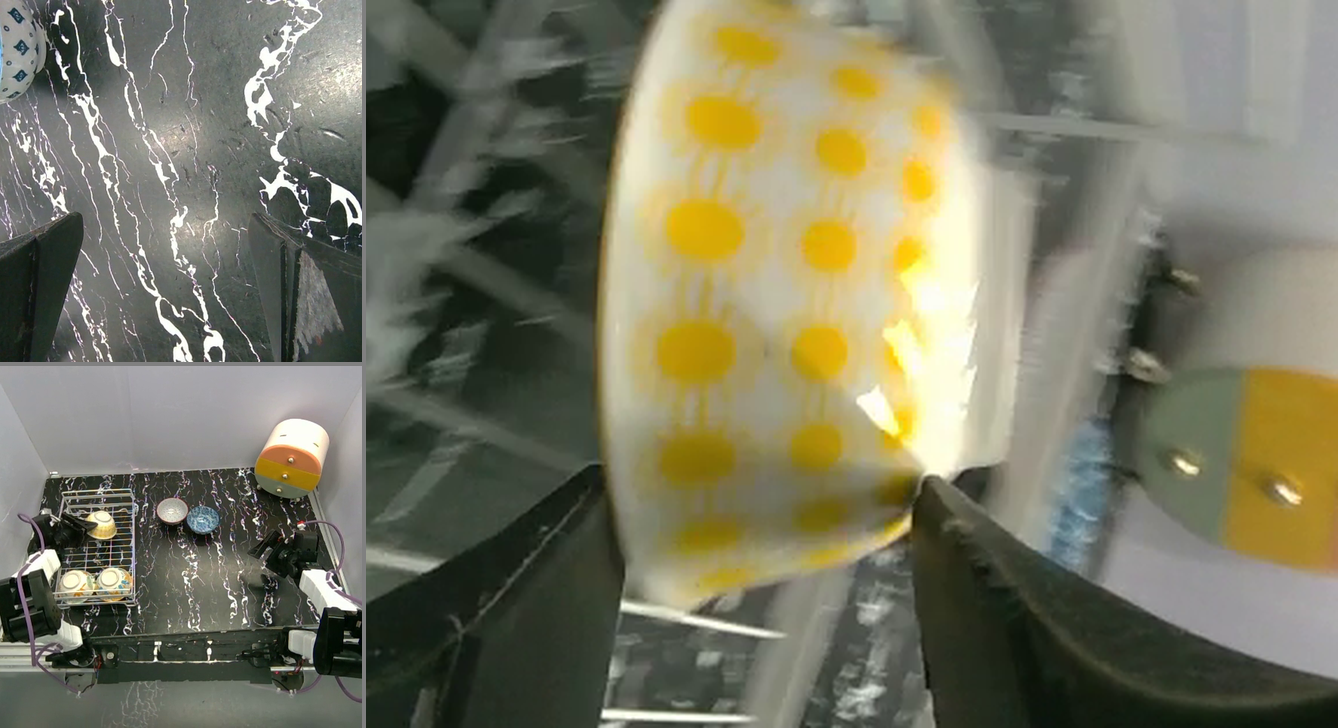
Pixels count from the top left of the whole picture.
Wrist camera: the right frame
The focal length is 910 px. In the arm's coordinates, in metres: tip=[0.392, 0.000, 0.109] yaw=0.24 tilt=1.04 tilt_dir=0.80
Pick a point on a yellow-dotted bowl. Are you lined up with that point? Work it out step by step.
Yellow-dotted bowl: pixel (792, 250)
Spot straight below the gripper: (763, 486)
Offset right in the picture ≈ -0.003 m
Offset up in the picture ≈ 0.041 m
Picture right, in the arm's axes = (cos(yaw), sin(yaw)) = (cos(0.24), sin(0.24)) = (0.971, 0.238)
Picture up, in the arm's axes = (-sin(yaw), cos(yaw)) = (-0.238, 0.971)
Move = offset right · picture right + offset up · picture up = -0.003 · (0.971, 0.238) + 0.041 · (-0.238, 0.971) = (-0.013, 0.039) m
Target = tip + move = (0.392, 0.000) + (-0.013, 0.039) = (0.379, 0.039) m
Distance to move = √((-0.013)² + 0.039²) = 0.041 m
Lined up (within 0.02 m)? 0.041 ≥ 0.02, so no
